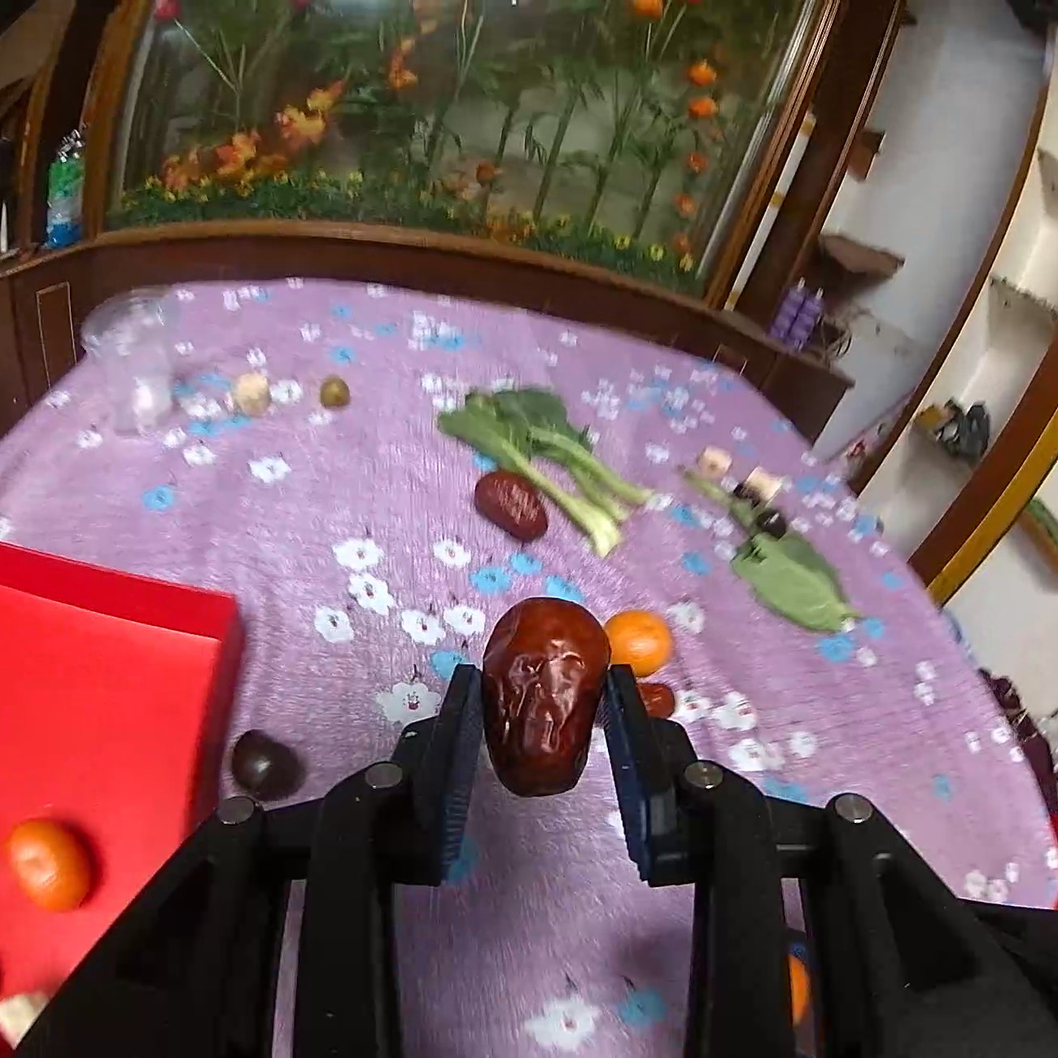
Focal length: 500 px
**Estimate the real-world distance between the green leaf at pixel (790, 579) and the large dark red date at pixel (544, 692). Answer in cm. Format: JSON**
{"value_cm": 30.9}

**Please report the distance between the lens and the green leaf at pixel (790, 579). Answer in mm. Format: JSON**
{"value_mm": 351}

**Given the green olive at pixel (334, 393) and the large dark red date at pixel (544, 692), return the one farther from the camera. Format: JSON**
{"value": "green olive"}

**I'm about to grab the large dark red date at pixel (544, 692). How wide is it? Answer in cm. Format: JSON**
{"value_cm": 2.7}

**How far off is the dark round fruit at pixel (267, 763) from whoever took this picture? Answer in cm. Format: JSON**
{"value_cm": 14.9}

